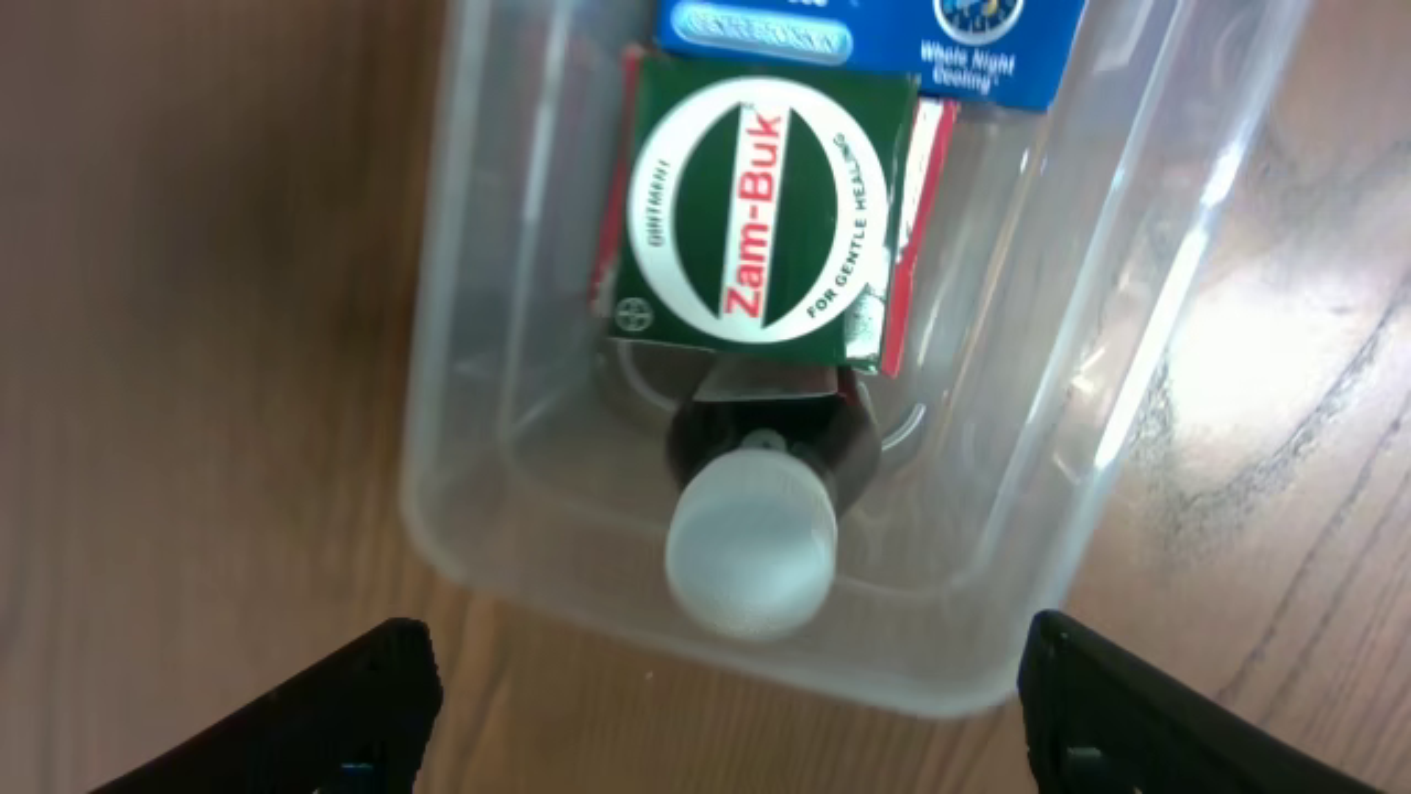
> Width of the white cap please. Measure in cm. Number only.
2.9
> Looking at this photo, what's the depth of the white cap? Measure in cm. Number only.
12.3
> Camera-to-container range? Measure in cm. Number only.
20.6
